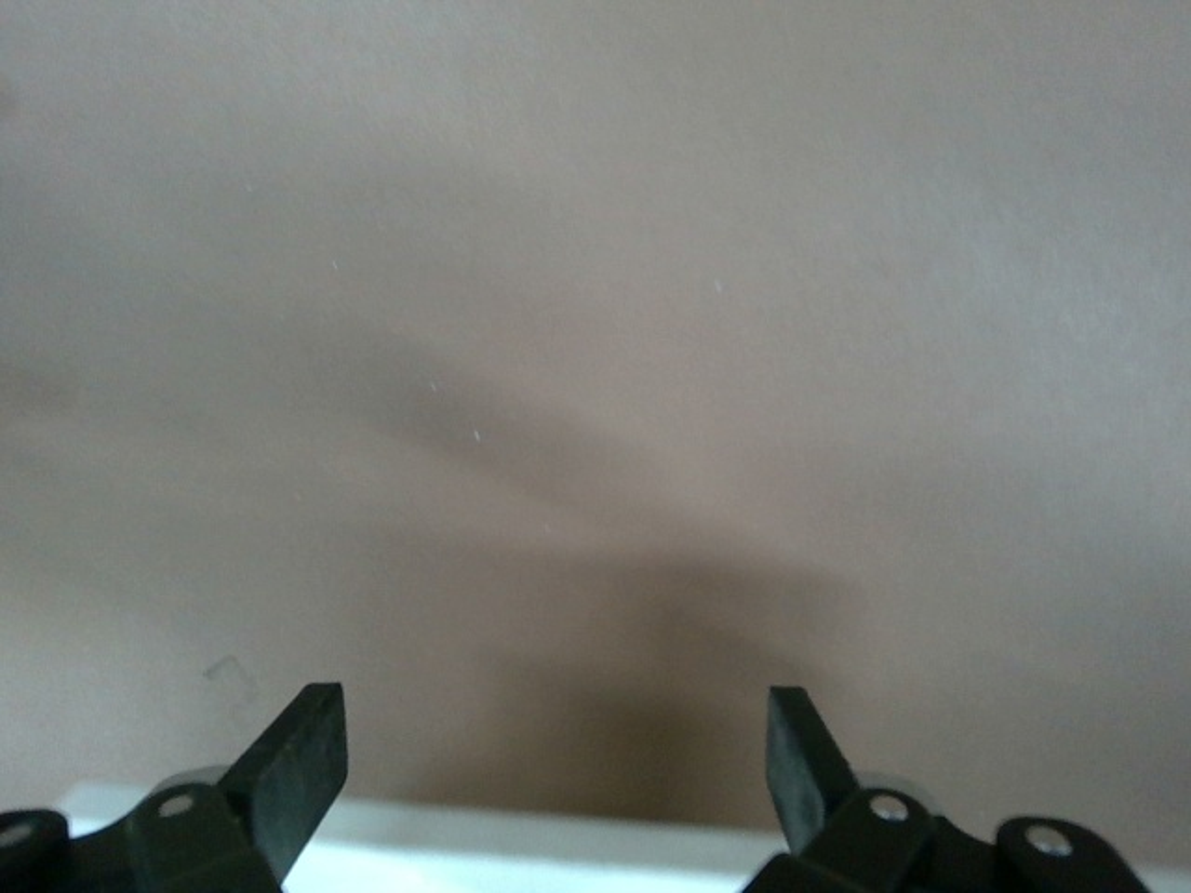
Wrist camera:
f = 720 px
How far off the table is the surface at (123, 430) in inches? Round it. 0 inches.
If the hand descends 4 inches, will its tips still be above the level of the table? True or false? True.
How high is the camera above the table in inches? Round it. 11 inches.
